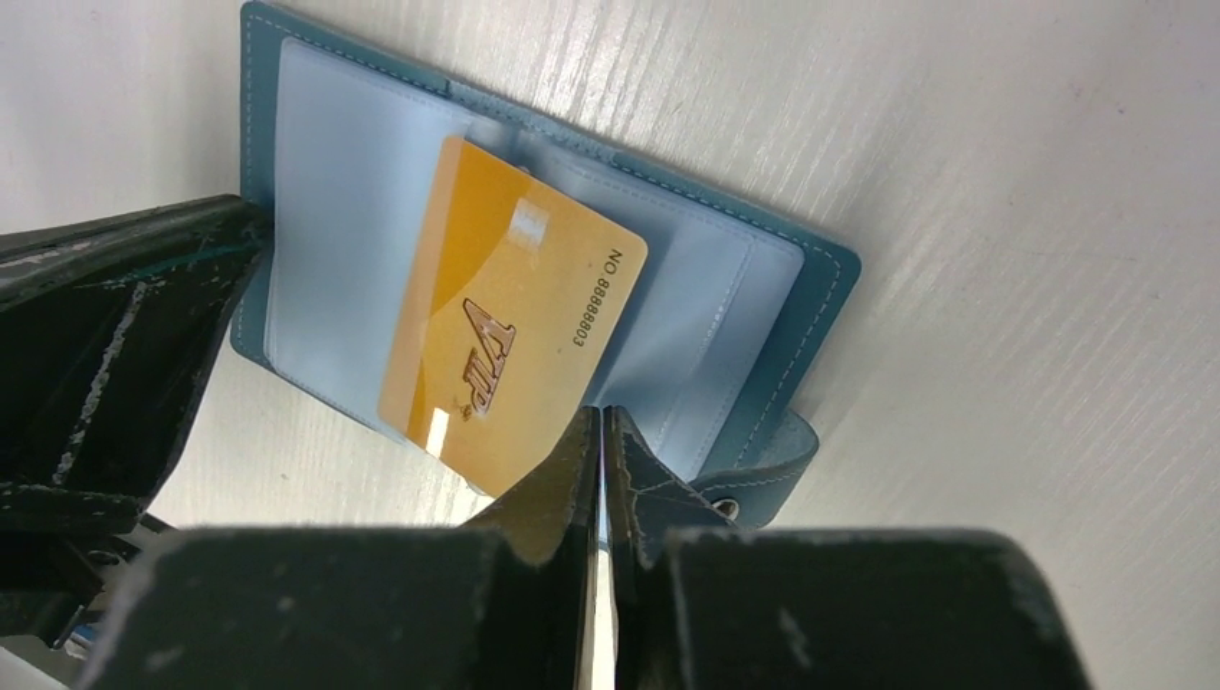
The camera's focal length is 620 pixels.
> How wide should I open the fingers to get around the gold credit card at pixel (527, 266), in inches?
2.1 inches.
